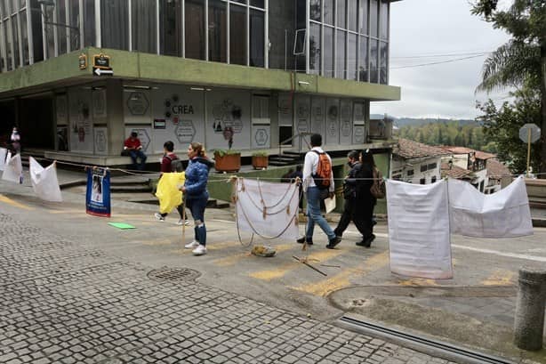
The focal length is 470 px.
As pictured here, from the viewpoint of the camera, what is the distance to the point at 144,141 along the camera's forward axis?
17.1 meters

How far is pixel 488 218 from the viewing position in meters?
6.44

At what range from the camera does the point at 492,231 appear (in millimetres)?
6469

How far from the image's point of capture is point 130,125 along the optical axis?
16.6 m

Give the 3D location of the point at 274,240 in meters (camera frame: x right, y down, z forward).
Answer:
(0.02, 1.10, 8.72)

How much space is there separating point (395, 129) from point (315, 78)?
1110 centimetres

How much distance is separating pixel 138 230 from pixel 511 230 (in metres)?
6.58

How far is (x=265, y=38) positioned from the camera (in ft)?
67.3

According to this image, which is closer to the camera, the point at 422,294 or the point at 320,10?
the point at 422,294

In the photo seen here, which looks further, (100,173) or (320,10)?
(320,10)

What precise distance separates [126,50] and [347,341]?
13.8 m

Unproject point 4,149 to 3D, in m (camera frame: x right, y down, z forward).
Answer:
(-8.36, -1.00, 14.53)

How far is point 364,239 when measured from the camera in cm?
834

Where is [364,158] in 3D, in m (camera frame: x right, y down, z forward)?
(1.58, -0.40, 8.05)

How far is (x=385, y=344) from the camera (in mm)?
4445

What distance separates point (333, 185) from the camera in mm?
7977

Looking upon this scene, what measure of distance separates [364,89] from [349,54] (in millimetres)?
2039

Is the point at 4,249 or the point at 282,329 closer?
the point at 282,329

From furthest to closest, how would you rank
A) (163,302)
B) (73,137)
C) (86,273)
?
1. (73,137)
2. (86,273)
3. (163,302)

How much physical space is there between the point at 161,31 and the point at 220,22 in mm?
2813

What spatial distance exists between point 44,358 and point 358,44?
24.7 metres

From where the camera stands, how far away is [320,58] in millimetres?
23359

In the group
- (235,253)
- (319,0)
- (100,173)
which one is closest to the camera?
(235,253)
